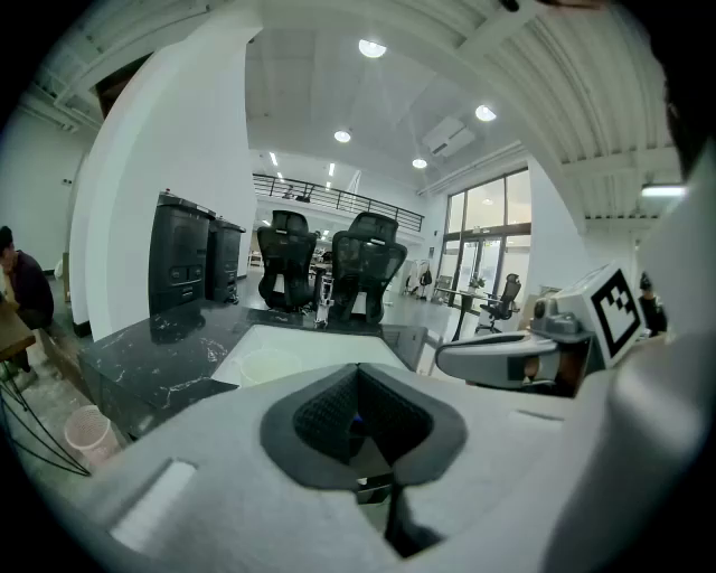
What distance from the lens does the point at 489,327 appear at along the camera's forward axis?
2.886 metres

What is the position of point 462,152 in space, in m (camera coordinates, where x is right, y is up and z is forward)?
(3.296, 4.163, 4.031)

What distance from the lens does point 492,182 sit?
427.7cm

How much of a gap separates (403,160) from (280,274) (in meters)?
6.152

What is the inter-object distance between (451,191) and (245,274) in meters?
7.486

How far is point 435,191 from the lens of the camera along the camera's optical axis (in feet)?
18.977

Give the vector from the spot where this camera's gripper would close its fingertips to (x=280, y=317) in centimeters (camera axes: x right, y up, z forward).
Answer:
(-28.9, -6.6, 46.0)

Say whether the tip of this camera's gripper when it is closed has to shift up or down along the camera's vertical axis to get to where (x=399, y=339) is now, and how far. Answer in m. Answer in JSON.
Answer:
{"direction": "down", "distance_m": 0.152}

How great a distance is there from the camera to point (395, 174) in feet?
17.722

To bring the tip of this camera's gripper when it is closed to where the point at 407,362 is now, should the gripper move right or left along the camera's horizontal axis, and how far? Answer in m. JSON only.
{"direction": "right", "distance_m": 0.128}

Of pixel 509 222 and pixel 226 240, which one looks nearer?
pixel 226 240

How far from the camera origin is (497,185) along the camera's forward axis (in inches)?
162.78

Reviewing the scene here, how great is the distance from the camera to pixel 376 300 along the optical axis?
3.965 ft

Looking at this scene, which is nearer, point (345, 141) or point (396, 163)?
point (345, 141)

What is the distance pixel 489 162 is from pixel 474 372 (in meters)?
6.252

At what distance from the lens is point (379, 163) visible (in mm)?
5131

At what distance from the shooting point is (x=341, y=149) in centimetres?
466.5

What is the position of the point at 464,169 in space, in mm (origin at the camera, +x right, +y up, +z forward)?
(3330, 3591, 4167)

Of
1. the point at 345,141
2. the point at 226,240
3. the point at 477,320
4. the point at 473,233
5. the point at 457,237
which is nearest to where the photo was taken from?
the point at 226,240

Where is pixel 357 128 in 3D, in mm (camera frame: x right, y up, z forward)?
(-27, 4784, 4080)

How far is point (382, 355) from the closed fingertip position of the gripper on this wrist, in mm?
413

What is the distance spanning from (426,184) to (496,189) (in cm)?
250.8

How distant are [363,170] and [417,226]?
2.946 metres

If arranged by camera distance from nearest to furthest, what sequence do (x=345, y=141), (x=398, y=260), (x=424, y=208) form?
1. (x=398, y=260)
2. (x=345, y=141)
3. (x=424, y=208)

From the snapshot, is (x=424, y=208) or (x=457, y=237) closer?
(x=457, y=237)

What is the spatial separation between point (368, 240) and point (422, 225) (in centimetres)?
623.2

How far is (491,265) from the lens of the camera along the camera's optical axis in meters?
4.351
